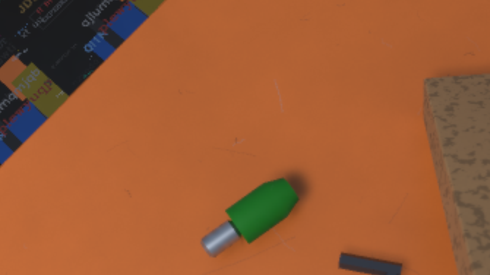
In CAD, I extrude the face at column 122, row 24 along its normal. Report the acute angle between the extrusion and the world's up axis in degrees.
0
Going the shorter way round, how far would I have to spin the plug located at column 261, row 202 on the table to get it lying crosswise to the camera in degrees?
34
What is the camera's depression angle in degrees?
65
